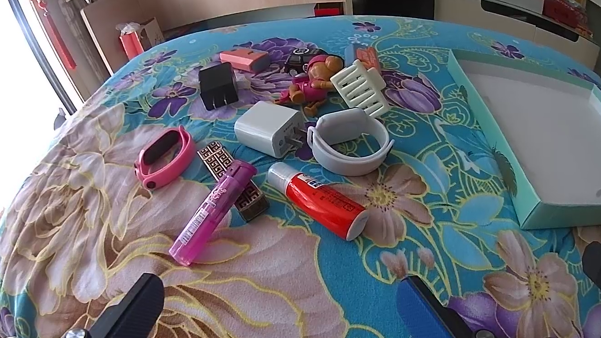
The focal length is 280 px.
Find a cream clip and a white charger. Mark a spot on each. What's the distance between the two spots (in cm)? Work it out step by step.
Cream clip: pixel (359, 86), depth ≈ 21.3 cm
White charger: pixel (268, 128), depth ≈ 21.1 cm
Difference across the image ≈ 8.4 cm
Depth difference = 21.3 - 21.1 = 0.2 cm
Distance = √(difference across the image² + depth difference²) = √(8.4² + 0.2²) = 8.4 cm
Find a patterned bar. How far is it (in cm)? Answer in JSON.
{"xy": [252, 204], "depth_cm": 18.4}
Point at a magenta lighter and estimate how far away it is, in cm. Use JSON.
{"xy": [211, 212], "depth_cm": 17.7}
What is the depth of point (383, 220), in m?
0.171
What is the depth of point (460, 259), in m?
0.140
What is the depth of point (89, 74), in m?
1.170
